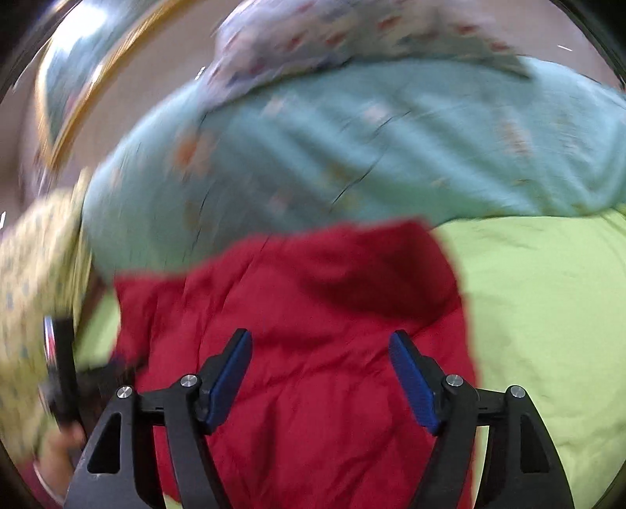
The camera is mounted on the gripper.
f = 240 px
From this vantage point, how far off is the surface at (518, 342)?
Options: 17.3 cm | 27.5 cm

17.3 cm

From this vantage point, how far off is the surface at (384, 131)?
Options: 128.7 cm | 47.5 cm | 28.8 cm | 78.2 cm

28.8 cm

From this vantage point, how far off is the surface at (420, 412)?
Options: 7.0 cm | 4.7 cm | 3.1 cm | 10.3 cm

7.0 cm

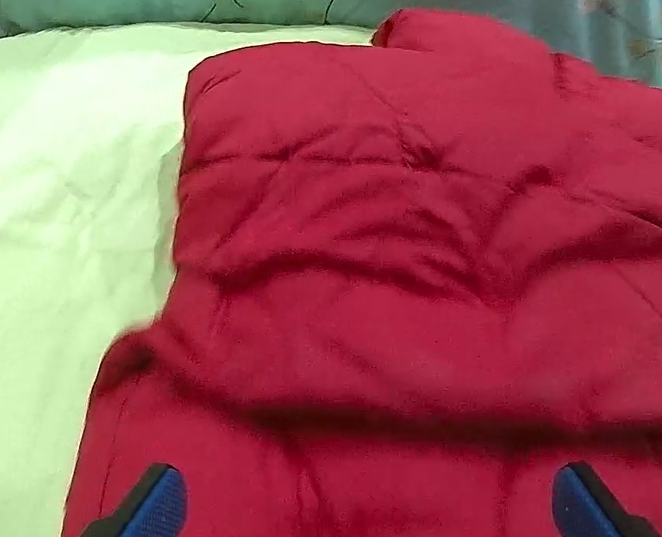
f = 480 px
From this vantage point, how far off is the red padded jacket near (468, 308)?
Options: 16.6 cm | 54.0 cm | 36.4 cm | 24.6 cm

16.6 cm

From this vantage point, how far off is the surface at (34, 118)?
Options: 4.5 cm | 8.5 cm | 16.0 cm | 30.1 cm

30.1 cm

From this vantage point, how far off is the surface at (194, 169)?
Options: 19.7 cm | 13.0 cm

19.7 cm

